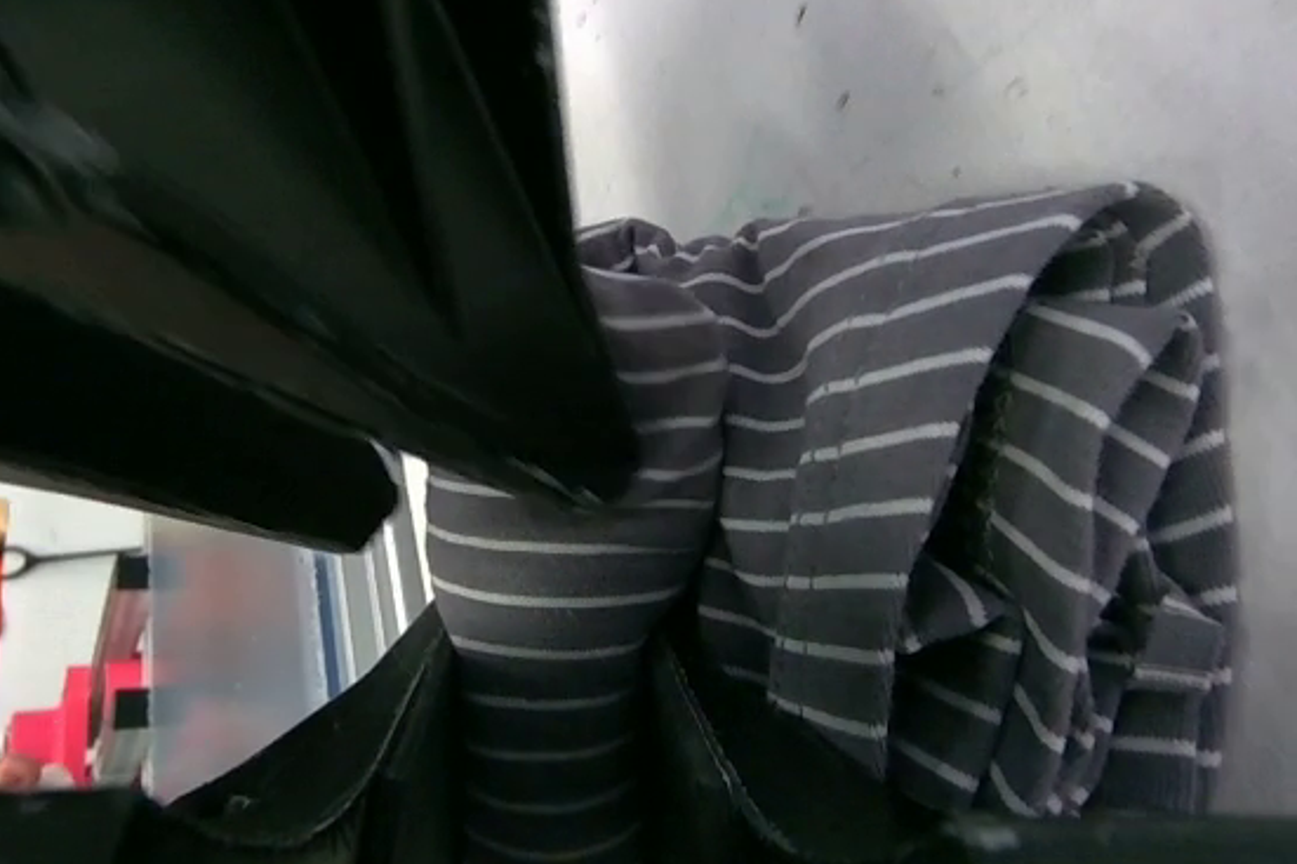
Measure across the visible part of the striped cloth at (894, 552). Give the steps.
True span ≈ 8.2 cm
Edge pixels: (436, 588), (1232, 527)
Span in the image = √((1232 - 436)² + (588 - 527)²) = 798 px
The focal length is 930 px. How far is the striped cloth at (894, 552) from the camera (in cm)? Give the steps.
Depth = focal length · true span / span in the image = 930 · 8.2 / 798 = 9.6 cm
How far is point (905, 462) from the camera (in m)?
0.093
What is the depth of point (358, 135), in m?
0.077
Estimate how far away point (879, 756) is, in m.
0.089
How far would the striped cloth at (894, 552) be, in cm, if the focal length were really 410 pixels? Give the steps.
Depth = focal length · true span / span in the image = 410 · 8.2 / 798 = 4.2 cm
